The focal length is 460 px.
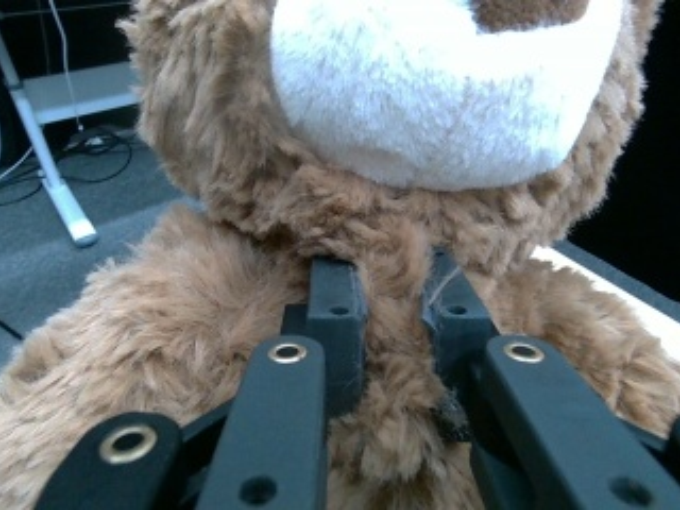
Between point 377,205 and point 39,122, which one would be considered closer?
point 377,205

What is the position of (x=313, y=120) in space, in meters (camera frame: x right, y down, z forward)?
(-0.006, -0.029, 0.098)

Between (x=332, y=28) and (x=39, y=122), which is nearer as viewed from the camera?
(x=332, y=28)

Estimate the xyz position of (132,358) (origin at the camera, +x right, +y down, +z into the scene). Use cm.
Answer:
(-4.0, 2.0, 8.8)

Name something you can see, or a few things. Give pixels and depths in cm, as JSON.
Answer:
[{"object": "bear", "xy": [200, 319], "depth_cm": 9.9}]

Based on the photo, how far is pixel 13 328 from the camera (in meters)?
1.16

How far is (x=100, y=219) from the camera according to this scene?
1491 mm

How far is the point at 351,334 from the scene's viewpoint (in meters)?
0.08

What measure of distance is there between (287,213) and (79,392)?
5.7 centimetres

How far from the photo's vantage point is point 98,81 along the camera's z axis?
5.035 feet

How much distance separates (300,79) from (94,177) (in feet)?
5.94

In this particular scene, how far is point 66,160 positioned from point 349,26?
1.96 meters

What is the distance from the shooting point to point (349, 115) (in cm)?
9.4

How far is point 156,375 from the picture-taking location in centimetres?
8.8

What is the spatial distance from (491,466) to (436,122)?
0.06 metres

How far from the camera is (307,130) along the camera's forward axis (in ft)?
0.33

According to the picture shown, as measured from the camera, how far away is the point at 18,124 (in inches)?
60.39

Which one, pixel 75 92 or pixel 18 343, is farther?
pixel 75 92
